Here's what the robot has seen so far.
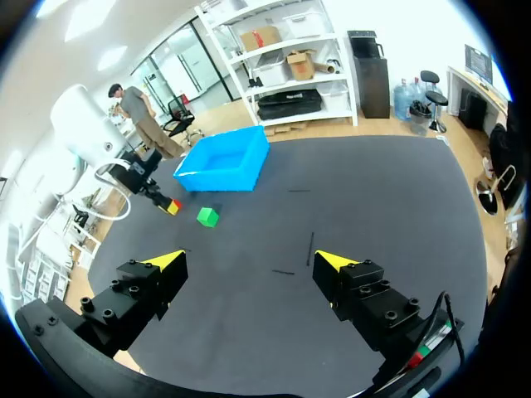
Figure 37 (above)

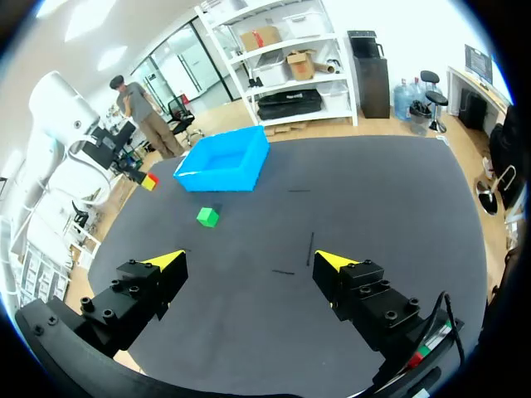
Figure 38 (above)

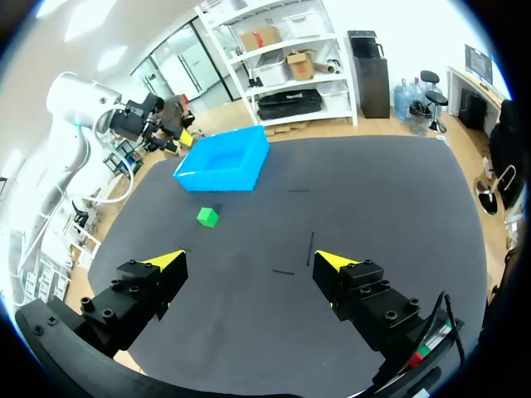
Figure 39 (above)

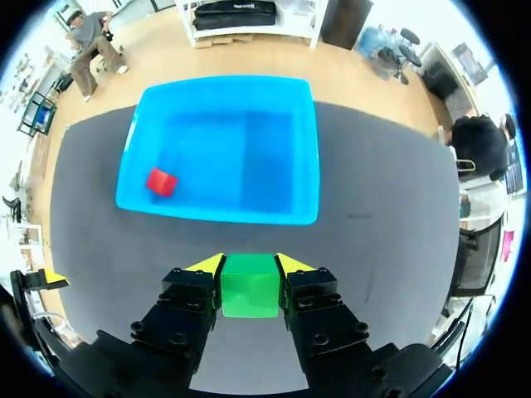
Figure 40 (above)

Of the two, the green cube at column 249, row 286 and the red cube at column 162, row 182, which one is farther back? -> the red cube
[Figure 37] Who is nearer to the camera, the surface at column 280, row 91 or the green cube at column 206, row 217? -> the green cube at column 206, row 217
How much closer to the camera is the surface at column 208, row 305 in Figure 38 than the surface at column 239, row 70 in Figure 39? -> 2506 mm
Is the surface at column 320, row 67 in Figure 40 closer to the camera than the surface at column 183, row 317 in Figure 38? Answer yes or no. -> no
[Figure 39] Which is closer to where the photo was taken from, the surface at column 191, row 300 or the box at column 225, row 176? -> the surface at column 191, row 300
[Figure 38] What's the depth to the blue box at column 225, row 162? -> 517 mm
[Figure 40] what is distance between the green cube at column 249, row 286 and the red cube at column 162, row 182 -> 180 mm
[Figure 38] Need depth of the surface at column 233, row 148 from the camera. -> 509 mm
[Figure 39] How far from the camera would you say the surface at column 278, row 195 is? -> 360 mm
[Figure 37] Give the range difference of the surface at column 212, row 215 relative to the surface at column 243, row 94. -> -1298 mm
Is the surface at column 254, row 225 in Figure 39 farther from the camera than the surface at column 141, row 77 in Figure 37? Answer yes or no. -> no
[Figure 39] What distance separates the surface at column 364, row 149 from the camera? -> 344 mm
